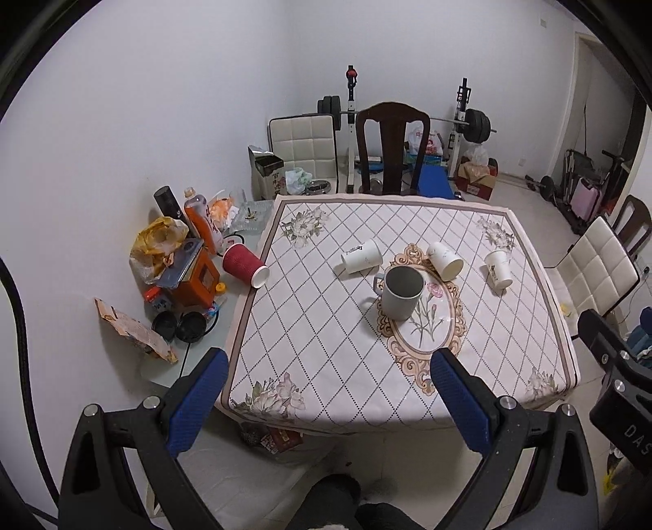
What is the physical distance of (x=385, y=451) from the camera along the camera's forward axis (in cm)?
89.6

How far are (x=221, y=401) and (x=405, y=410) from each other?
37.4cm

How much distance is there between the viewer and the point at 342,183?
2.186 metres

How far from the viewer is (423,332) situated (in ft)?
1.689

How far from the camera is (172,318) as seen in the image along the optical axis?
569mm

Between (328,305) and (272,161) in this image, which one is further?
(272,161)

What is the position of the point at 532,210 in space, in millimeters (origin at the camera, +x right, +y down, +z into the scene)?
(2131, -681, 1884)

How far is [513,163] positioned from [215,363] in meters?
3.216

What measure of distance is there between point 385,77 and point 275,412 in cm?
241.5

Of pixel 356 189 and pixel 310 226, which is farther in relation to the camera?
pixel 356 189

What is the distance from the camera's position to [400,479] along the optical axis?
31.25 inches

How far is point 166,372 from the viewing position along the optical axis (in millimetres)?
492

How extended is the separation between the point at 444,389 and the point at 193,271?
575 millimetres

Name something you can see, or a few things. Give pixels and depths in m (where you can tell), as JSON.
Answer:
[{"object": "red paper cup", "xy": [245, 267], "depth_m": 0.588}, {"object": "patterned tablecloth", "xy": [326, 326], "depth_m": 0.546}, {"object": "yellow bag", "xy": [159, 241], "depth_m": 0.539}, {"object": "grey mug", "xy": [400, 293]}, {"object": "orange box", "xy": [198, 279], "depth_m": 0.547}]

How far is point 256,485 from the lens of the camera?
0.450 metres

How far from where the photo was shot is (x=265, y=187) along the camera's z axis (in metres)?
1.214

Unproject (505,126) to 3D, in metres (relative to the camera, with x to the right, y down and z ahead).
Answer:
(1.844, -1.554, 1.757)

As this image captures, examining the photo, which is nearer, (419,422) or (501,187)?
(419,422)
